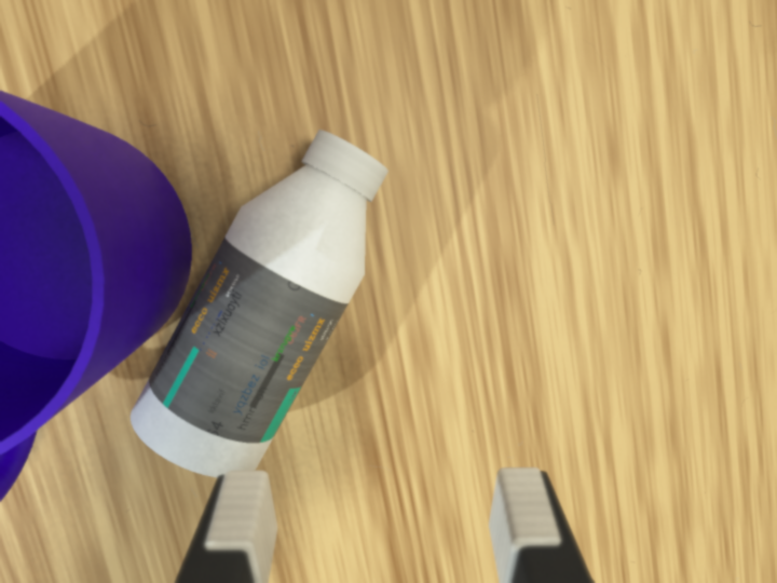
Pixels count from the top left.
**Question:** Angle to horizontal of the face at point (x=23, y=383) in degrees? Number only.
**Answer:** 90

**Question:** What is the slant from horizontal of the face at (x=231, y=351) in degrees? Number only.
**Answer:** 8

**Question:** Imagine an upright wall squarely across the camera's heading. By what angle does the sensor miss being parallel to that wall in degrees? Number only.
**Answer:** 79

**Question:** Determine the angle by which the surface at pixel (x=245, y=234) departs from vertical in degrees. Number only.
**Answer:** 44

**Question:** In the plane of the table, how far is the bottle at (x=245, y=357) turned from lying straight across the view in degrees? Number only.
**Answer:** 60

